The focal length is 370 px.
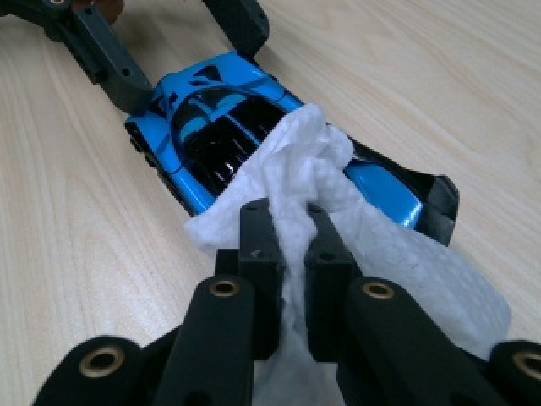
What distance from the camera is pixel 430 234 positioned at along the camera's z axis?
9.6 cm

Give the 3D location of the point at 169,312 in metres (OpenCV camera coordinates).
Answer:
(-0.038, 0.041, 0.136)

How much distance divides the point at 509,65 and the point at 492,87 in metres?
0.019

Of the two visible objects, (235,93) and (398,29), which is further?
(398,29)

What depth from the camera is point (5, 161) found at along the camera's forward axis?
0.186 metres

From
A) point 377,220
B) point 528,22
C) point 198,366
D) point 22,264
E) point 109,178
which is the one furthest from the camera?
point 528,22

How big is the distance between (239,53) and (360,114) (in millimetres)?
67

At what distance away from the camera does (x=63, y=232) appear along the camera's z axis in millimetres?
159

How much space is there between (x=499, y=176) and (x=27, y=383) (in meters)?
0.198

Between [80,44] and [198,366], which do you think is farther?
[80,44]

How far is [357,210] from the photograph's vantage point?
0.097m

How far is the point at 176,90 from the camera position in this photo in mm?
171

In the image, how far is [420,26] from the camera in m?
0.214

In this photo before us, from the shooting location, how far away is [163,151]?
0.496 feet

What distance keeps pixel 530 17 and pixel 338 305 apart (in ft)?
0.720

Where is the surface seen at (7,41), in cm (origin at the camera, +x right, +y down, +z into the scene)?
(-19.1, -11.8, 25.2)

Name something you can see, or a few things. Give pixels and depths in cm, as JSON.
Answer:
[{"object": "white wet wipe", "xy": [325, 181], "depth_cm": 9.6}]

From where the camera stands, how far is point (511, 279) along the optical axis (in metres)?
0.133
